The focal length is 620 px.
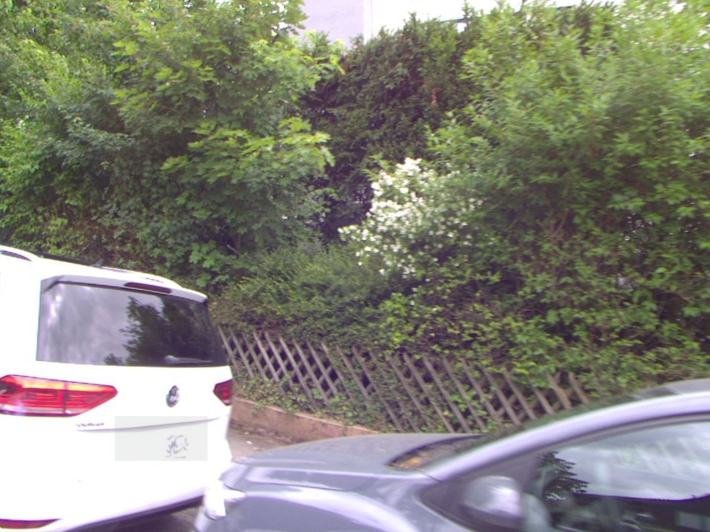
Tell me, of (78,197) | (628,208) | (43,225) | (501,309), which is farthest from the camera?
(43,225)

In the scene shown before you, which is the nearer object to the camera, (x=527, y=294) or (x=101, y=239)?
(x=527, y=294)

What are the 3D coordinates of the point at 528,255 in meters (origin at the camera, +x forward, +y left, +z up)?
(5.35, -1.49, 0.08)

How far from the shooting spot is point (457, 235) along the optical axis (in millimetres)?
5562

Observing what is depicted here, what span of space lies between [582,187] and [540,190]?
33cm

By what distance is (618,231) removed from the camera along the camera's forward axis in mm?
5323

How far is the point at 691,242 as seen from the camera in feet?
15.5

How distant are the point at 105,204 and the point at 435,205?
5.07 m

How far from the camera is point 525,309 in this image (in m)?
5.48

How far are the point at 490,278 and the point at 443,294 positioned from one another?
821 mm

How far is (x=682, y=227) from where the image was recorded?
4.93 meters

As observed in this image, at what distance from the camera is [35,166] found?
8.45m

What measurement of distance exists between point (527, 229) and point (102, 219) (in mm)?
5473

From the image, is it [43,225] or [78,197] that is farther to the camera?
[43,225]

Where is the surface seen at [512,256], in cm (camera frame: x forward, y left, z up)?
(552, -139, 8)

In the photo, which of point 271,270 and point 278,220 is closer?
point 271,270

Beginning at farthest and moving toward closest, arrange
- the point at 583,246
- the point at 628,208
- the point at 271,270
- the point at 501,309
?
1. the point at 271,270
2. the point at 501,309
3. the point at 583,246
4. the point at 628,208

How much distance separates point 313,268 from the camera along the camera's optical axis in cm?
659

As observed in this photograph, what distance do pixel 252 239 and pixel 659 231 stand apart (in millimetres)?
4291

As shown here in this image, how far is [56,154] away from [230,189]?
297 centimetres

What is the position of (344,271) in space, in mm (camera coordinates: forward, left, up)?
(6973, 123, -66)

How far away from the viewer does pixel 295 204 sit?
23.2ft

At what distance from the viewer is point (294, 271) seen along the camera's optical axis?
687 centimetres
